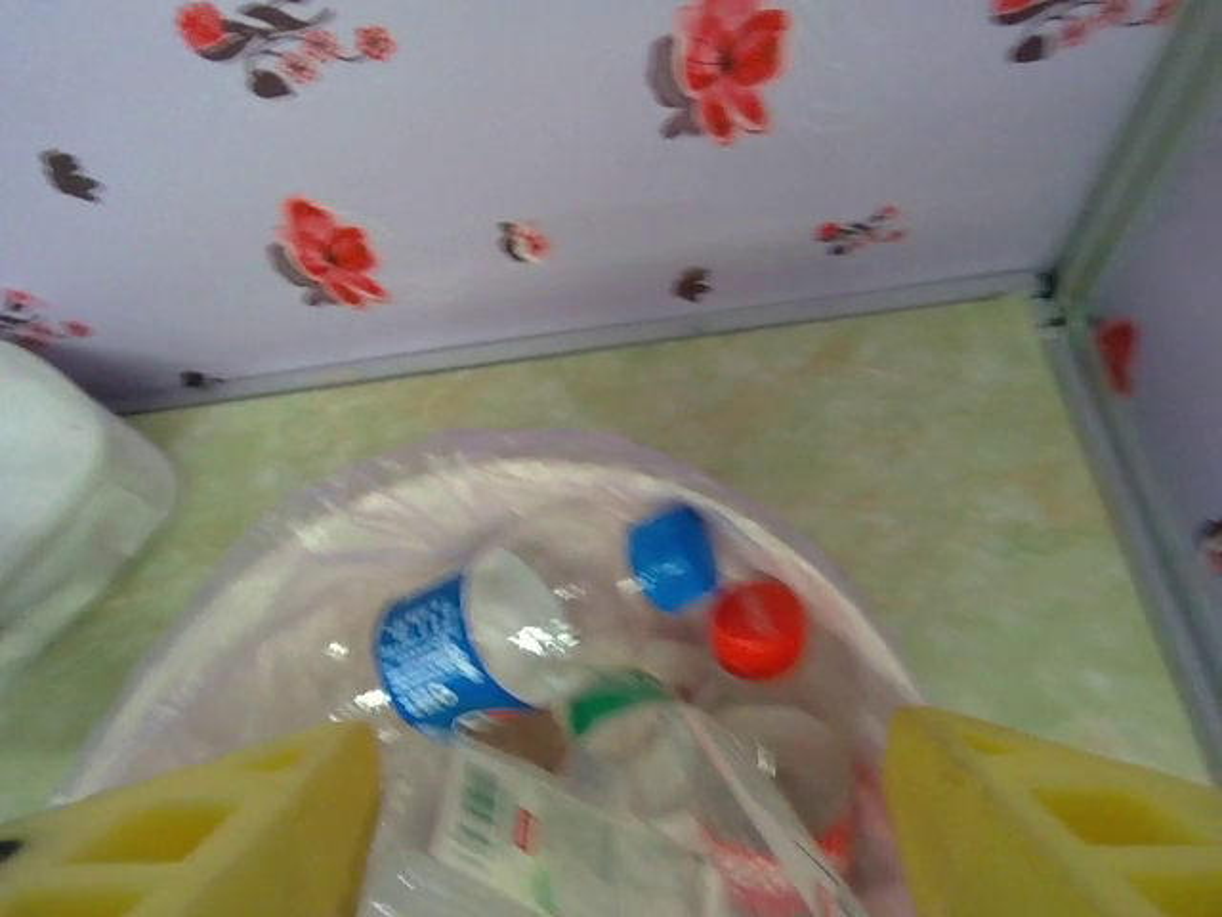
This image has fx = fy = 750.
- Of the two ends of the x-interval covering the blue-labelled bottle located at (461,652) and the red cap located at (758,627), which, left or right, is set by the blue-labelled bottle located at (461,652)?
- left
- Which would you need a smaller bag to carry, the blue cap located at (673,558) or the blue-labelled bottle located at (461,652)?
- the blue cap
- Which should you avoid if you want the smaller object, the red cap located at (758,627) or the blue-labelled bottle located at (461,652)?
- the blue-labelled bottle
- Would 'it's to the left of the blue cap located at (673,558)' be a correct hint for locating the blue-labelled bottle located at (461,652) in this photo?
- yes
